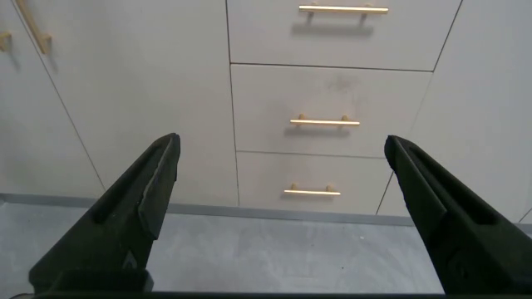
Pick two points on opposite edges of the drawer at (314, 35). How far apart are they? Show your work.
Actual span ~ 39.4 cm
Edge pixels: (229, 35), (446, 35)
Span in pixels = 446 - 229 = 217 px
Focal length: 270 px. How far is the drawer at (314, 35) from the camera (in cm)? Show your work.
Depth = focal length * actual span / span in pixels = 270 * 39.4 / 217 = 49.0 cm
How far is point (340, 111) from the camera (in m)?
0.588
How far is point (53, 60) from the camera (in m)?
0.556
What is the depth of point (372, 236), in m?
0.813
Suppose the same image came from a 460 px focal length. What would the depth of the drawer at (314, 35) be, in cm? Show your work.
Depth = focal length * actual span / span in pixels = 460 * 39.4 / 217 = 83.5 cm
